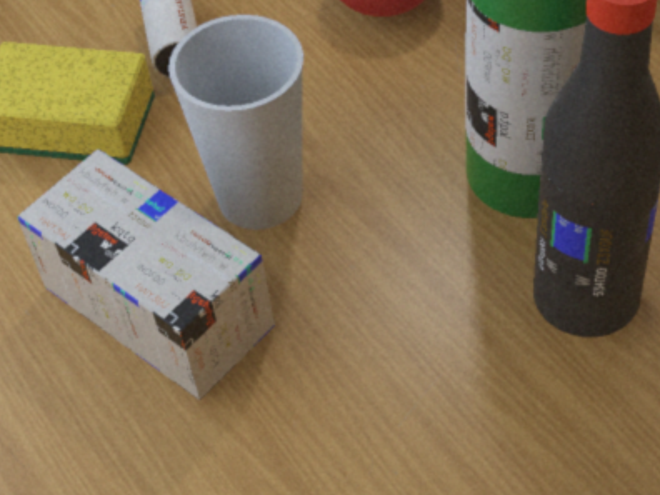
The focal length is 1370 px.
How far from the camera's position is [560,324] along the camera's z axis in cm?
74.9

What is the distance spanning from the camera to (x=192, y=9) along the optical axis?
2.970 feet

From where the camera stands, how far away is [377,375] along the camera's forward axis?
74.6 cm

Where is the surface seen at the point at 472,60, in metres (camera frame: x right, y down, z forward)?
(0.077, -0.100, 0.734)

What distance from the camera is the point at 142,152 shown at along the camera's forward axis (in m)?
0.857

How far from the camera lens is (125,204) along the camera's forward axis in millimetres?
745

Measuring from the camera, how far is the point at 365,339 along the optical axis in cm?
76.0

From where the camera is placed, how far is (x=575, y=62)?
2.315ft

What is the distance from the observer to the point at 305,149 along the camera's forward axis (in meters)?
0.849
